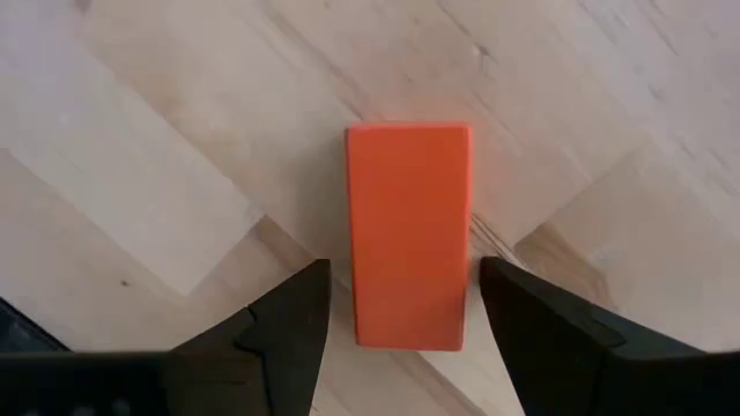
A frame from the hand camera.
Q: Would you mind estimating how wide the red-orange bar is? Roughly is fine. Tell me briefly.
A: roughly 1 in
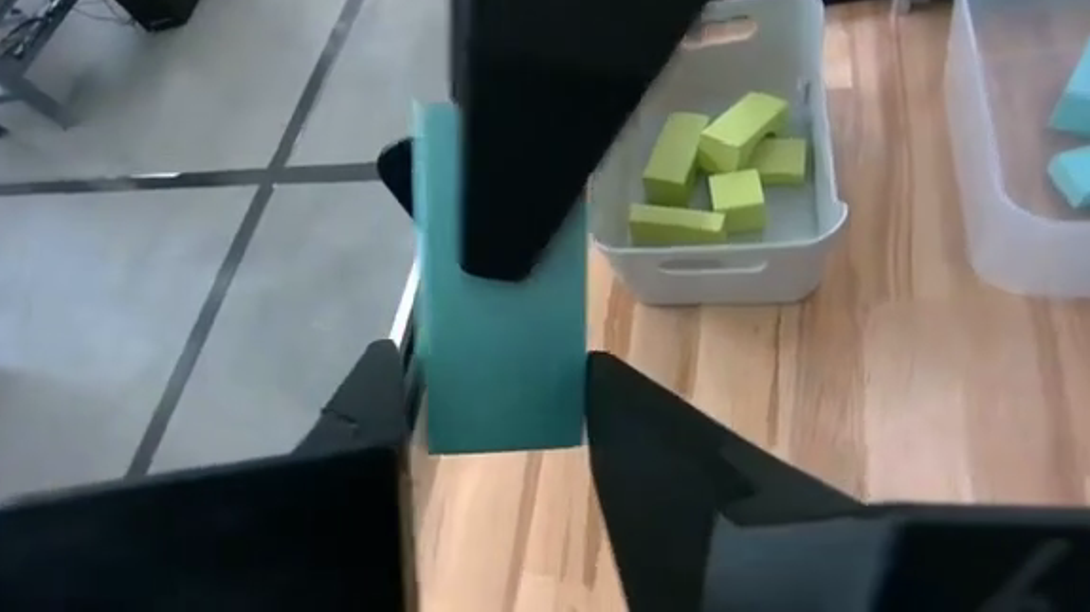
Q: Would you mind estimating how wide the cube at <736, 188> is? Roughly is fine. Tell me briefly.
A: roughly 1 in
